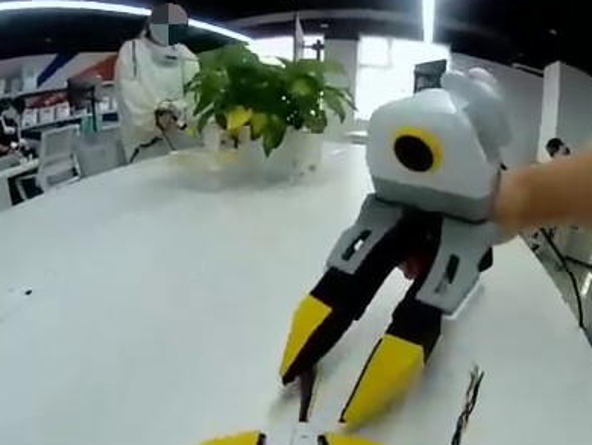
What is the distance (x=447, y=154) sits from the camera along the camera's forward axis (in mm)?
148

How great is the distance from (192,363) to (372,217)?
154mm

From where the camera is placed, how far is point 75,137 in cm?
229.2

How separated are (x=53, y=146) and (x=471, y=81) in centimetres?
302.0

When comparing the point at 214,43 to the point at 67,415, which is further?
the point at 214,43

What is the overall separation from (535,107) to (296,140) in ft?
17.138

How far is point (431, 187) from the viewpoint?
0.168 m

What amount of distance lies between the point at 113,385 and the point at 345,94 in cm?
73.3

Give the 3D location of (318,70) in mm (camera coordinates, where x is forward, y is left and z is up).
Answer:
(641, -46, 332)

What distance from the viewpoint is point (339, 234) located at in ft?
1.406

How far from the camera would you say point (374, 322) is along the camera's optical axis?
0.248m

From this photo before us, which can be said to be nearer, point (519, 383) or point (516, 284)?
point (519, 383)

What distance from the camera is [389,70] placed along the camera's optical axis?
479.4 centimetres

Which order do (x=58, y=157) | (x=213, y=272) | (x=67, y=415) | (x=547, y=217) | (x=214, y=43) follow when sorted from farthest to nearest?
(x=214, y=43)
(x=58, y=157)
(x=213, y=272)
(x=547, y=217)
(x=67, y=415)

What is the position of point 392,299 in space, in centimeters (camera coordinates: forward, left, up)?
(28.2, -9.0, -7.0)

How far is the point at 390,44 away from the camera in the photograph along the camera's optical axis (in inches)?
182.88

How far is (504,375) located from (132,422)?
10.28 inches

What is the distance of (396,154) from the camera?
16.9 centimetres

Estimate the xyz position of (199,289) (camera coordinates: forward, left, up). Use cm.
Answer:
(28.6, 9.0, -6.0)

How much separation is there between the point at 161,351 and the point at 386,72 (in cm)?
556.6

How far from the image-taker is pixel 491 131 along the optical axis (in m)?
0.144

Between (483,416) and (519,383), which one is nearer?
(483,416)

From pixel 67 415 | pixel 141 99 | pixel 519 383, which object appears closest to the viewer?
pixel 67 415
